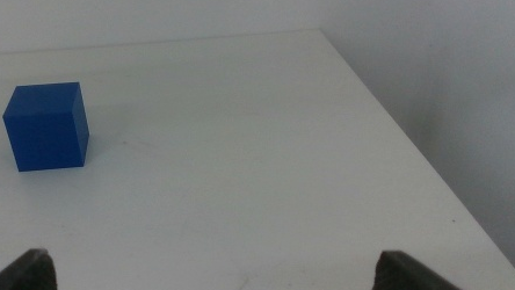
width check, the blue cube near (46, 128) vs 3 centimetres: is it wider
yes
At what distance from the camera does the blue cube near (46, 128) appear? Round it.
approximately 39 centimetres
